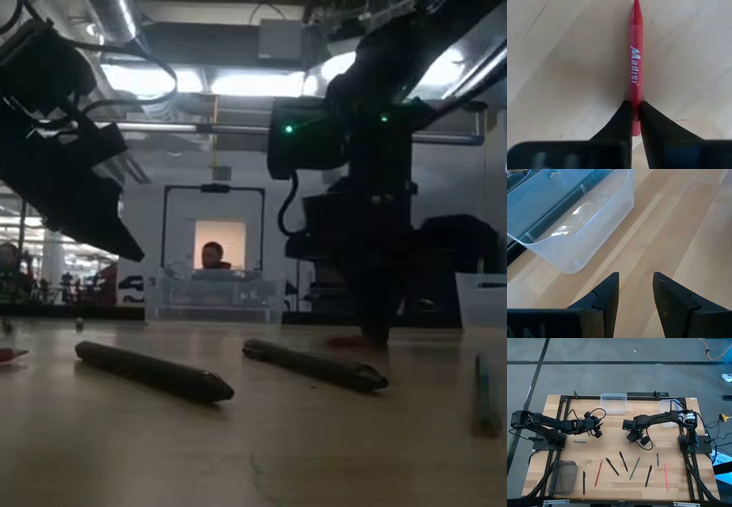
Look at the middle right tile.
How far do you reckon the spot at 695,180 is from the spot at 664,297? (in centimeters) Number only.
29.7
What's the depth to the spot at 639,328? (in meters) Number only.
0.163
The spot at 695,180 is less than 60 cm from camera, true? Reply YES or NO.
YES
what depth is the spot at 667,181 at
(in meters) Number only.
0.308
